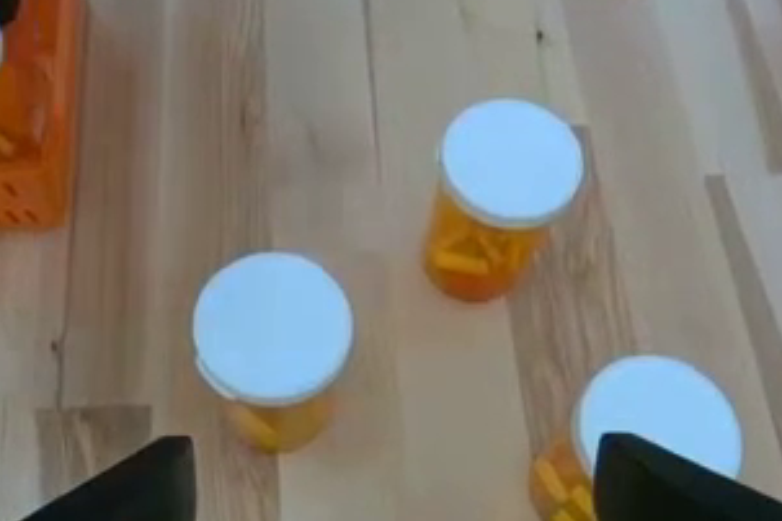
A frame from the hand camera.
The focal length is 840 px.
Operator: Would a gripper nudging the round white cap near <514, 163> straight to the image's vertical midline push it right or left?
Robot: left
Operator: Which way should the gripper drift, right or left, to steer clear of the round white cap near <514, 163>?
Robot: left
